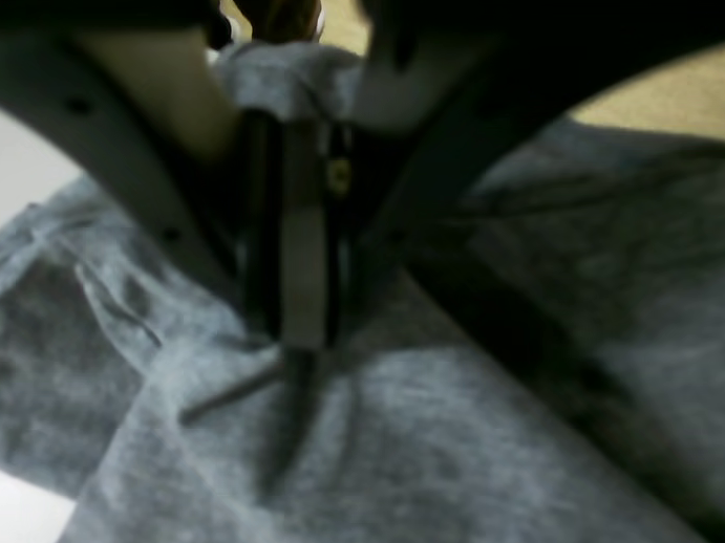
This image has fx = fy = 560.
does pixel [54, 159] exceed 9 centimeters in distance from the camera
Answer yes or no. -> Yes.
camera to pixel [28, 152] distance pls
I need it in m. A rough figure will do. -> 0.20 meters.
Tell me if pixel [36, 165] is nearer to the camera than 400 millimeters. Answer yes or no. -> Yes.
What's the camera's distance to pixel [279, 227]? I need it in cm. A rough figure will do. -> 10 centimeters.
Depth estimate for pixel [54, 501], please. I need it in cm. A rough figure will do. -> 17 centimeters.
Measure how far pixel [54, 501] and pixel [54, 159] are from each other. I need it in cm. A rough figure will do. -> 12 centimeters.
